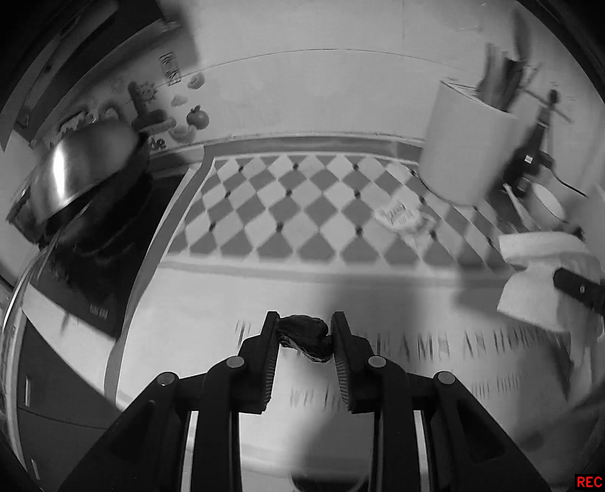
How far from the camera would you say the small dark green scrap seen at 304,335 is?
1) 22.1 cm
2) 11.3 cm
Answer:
2) 11.3 cm
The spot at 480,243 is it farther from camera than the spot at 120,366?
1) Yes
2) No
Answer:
1) Yes
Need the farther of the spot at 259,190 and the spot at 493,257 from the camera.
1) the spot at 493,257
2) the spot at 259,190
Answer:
2) the spot at 259,190
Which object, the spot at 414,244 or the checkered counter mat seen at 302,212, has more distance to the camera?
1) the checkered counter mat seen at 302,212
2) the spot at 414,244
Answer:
1) the checkered counter mat seen at 302,212
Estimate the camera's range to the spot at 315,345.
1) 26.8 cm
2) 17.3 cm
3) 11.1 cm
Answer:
3) 11.1 cm
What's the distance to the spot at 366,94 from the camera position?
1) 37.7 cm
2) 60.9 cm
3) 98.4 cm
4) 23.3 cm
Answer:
1) 37.7 cm
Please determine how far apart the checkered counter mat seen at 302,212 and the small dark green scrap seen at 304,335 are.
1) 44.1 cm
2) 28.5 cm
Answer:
2) 28.5 cm
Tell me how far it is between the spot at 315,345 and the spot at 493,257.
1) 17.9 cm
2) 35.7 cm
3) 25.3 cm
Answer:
2) 35.7 cm
